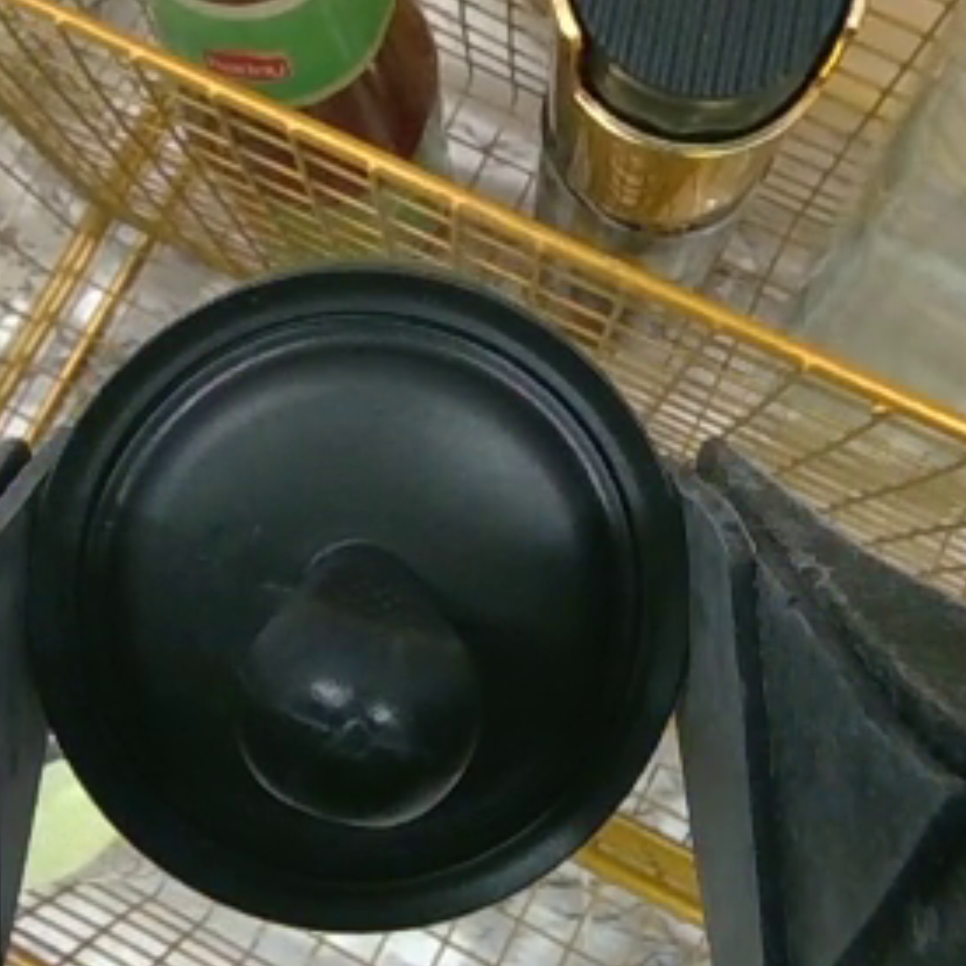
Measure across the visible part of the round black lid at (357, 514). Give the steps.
Real span ≈ 6.4 cm
Edge pixels: (357, 267), (357, 929)
Apparent span = 929 − 267 = 662 px
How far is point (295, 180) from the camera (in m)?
0.261
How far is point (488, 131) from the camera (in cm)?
40.1
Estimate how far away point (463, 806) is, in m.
0.129
